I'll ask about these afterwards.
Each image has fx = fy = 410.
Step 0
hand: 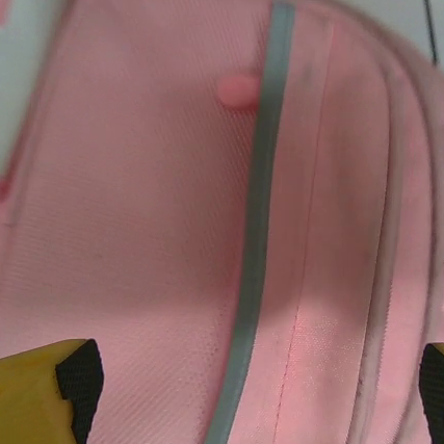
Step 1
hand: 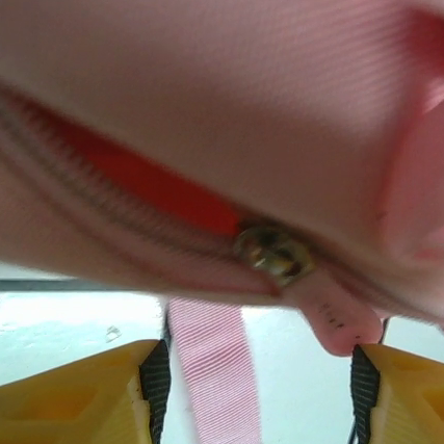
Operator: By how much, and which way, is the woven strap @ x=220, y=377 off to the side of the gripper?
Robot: Left by 1.5 cm.
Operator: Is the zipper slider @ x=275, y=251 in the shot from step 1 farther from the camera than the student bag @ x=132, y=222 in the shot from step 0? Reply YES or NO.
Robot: NO.
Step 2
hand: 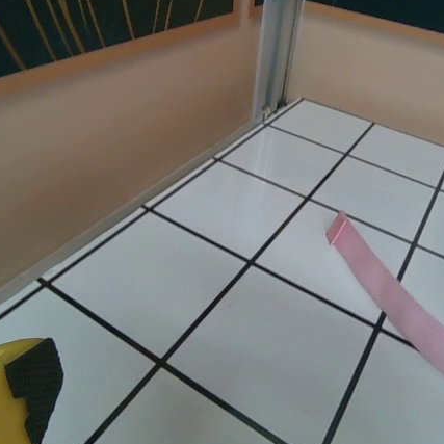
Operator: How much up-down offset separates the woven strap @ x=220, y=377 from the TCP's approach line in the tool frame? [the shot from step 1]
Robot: Down by 5.3 cm.
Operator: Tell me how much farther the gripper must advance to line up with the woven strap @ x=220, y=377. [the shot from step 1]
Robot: 4.3 cm.
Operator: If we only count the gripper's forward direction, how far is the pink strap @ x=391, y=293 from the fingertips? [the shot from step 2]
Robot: 17.1 cm.
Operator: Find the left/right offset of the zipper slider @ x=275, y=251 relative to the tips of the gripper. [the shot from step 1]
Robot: Right by 0.3 cm.
